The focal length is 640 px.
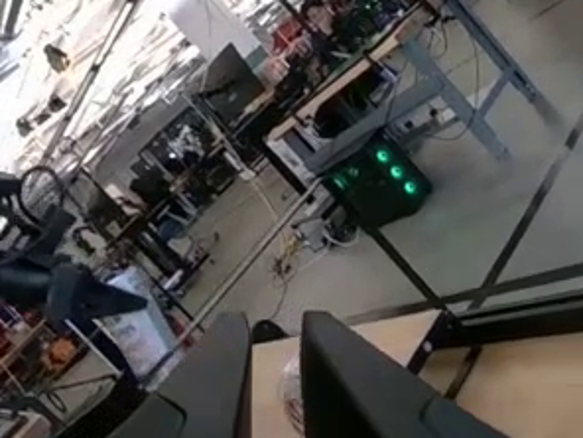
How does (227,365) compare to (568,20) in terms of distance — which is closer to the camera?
(227,365)

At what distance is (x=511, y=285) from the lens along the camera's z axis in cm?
246.3

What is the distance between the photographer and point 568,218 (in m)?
2.560

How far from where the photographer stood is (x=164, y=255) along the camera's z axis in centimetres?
455.6

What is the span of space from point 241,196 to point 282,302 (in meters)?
0.955

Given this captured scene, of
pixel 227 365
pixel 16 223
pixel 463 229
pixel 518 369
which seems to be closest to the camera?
pixel 227 365

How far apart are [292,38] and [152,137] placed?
127.4 cm

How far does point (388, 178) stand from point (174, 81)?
180.7 cm

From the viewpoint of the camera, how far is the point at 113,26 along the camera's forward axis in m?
4.507

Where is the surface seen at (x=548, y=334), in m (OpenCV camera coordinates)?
(0.175, 0.080, 0.459)

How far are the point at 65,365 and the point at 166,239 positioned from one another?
3.849 feet

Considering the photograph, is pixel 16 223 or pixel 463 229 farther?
pixel 463 229

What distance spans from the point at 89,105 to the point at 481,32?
104.66 inches

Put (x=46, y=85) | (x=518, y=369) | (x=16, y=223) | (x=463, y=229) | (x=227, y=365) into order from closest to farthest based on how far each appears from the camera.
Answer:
(x=227, y=365) → (x=518, y=369) → (x=16, y=223) → (x=463, y=229) → (x=46, y=85)

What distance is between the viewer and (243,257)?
14.189 feet

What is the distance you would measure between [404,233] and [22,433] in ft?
7.774

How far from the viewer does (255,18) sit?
14.025ft

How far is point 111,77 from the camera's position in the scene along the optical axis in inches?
179.03

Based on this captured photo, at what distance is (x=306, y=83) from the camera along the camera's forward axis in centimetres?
403.2

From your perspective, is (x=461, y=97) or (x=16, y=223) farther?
(x=461, y=97)

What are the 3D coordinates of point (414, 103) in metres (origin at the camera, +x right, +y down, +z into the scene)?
(0.688, -0.655, 3.756)

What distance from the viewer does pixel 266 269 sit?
14.150ft

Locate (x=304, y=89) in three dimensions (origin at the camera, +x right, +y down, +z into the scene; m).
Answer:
(0.067, -0.796, 4.002)
